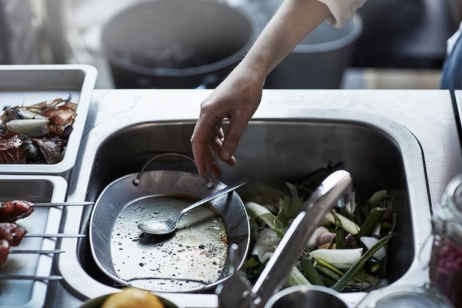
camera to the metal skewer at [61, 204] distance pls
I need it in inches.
Around 58.2 in.

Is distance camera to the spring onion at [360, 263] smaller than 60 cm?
No.

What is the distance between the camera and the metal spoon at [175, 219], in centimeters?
It's 159.6 cm away.

